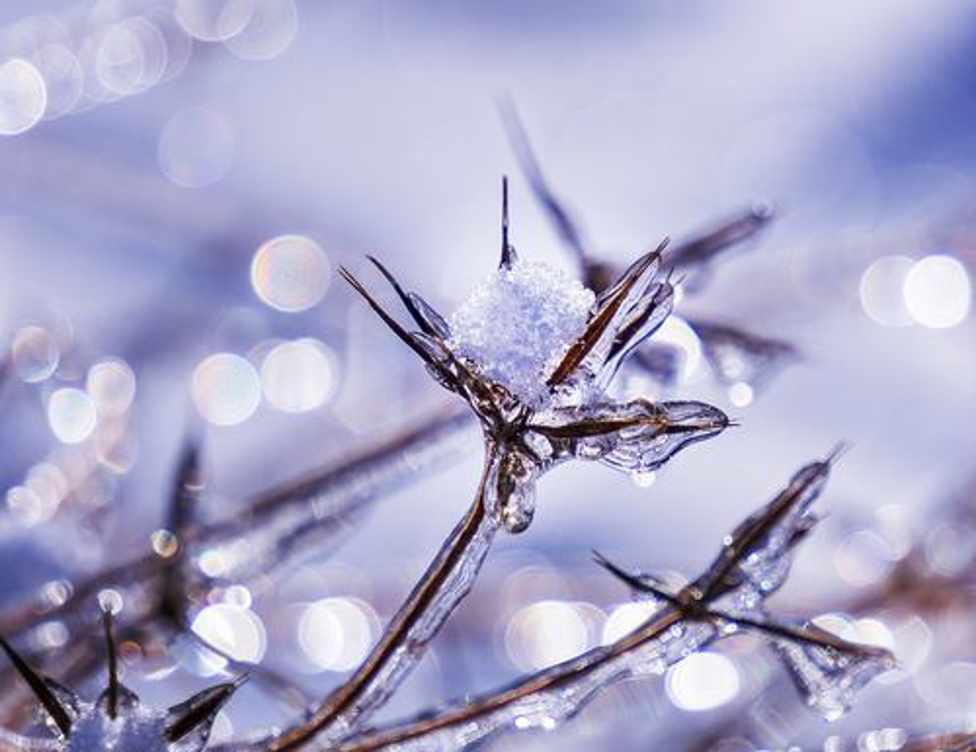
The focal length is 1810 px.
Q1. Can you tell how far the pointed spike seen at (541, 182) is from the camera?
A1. 119 mm

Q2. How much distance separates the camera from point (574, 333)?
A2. 96 mm

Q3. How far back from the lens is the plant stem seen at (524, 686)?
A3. 97 mm

